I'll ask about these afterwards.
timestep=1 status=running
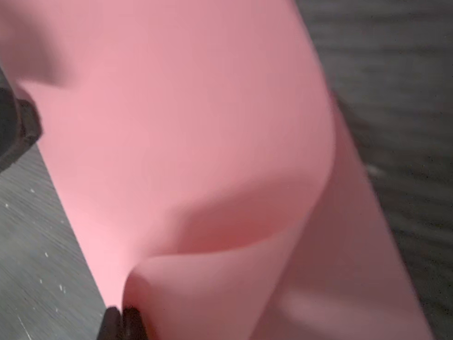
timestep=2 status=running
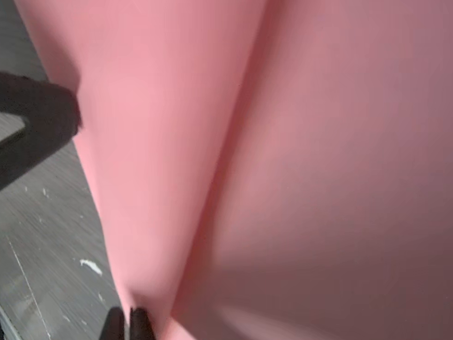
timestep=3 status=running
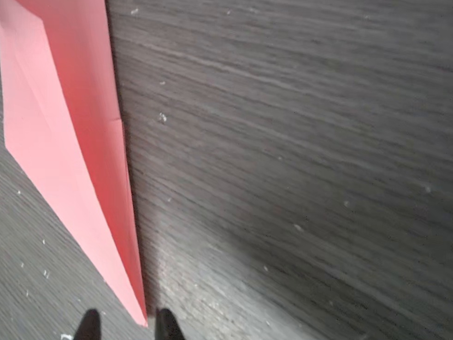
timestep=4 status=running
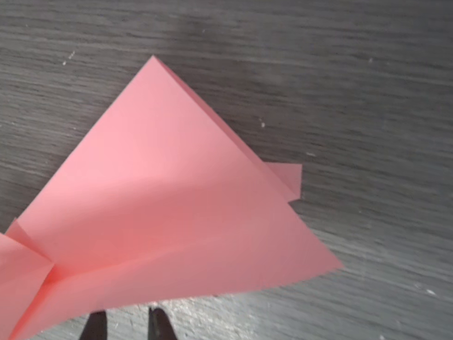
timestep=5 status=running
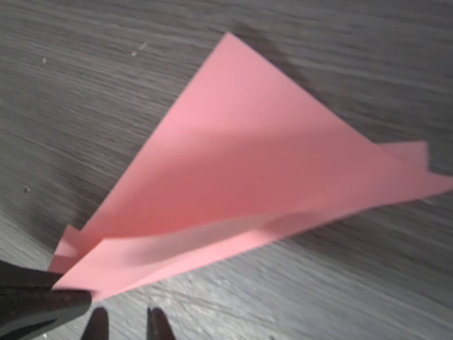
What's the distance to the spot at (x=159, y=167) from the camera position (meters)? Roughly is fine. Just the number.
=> 0.14
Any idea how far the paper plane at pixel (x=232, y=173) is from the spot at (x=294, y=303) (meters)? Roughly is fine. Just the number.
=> 0.05
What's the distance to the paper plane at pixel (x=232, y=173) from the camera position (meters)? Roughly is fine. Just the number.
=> 0.13
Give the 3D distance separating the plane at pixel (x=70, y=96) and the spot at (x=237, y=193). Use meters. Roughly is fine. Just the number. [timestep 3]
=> 0.10
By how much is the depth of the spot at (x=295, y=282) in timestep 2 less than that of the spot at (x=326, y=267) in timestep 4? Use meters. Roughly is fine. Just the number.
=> 0.07
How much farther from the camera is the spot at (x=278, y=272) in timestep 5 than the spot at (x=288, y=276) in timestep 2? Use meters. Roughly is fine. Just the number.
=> 0.06
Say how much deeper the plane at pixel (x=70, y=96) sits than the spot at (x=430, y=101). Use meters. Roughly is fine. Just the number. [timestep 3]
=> 0.03
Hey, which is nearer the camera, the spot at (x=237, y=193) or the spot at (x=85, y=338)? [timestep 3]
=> spot at (x=85, y=338)
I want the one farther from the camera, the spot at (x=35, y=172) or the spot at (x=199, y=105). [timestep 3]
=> spot at (x=35, y=172)
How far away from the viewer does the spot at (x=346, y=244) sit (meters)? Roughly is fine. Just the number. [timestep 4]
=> 0.15
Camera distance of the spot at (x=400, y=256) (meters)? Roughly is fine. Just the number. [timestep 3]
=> 0.12
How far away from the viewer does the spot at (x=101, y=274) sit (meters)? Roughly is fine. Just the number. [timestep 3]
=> 0.15
